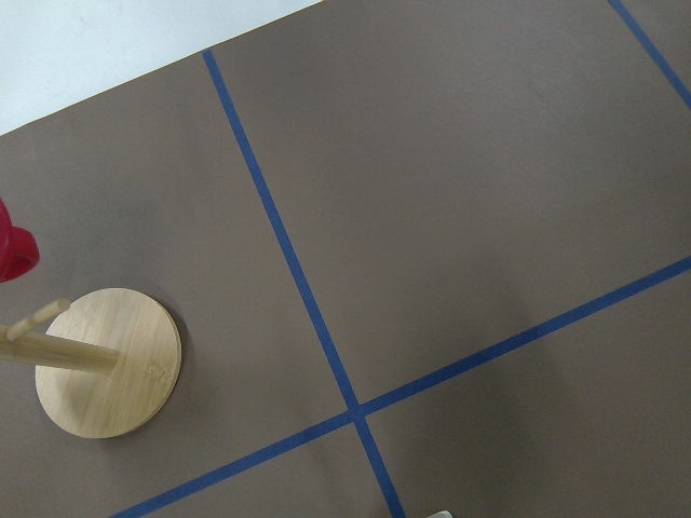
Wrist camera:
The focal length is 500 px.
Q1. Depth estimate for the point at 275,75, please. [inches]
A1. About 19.9 inches.

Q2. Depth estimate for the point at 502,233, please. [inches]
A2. About 17.4 inches.

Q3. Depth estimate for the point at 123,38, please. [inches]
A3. About 24.7 inches.

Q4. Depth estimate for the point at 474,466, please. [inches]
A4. About 15.4 inches.

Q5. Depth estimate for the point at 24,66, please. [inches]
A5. About 24.7 inches.

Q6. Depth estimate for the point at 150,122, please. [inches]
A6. About 19.7 inches.

